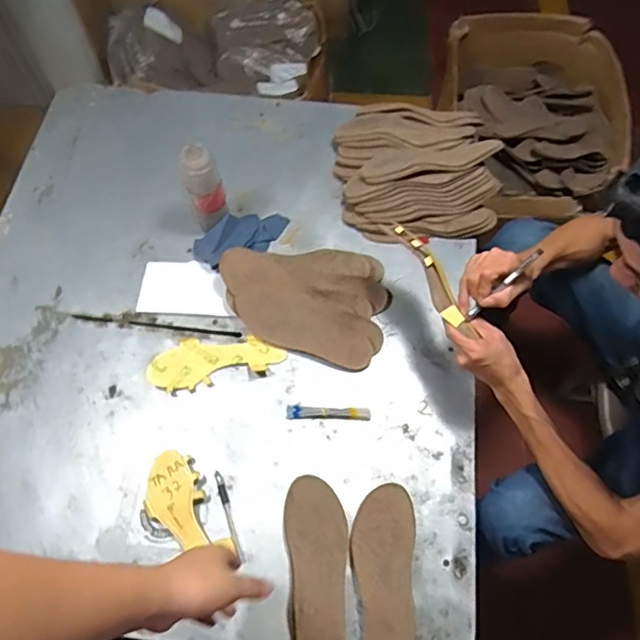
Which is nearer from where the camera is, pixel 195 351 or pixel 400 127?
pixel 195 351

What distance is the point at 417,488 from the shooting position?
2.674 ft

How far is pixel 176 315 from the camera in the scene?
0.942 m

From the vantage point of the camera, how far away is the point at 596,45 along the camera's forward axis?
144.3 centimetres

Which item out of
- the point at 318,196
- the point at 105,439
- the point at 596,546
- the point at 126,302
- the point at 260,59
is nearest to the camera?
the point at 596,546

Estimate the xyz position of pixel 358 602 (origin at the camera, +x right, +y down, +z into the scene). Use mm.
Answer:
(53, 390, 748)

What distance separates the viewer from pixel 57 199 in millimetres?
1061

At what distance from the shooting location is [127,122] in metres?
1.122

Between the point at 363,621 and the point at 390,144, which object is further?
the point at 390,144

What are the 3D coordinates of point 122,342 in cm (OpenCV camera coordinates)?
(-33.9, 3.8, 92.7)

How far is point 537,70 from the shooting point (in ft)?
4.968

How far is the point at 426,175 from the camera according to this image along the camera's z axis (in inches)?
37.54

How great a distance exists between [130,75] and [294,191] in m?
0.698

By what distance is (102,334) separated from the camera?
933 mm

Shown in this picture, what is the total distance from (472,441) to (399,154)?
1.731 feet

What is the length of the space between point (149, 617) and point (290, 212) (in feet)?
2.379

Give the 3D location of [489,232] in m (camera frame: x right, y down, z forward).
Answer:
(0.310, -0.160, 0.992)

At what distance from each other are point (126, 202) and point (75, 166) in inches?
5.72

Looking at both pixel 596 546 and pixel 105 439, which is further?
pixel 105 439

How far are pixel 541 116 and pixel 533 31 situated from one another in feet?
0.981

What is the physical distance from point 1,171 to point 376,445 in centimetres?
148.5

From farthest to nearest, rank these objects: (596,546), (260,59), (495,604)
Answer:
(260,59)
(495,604)
(596,546)

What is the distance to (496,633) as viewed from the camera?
1.157 m
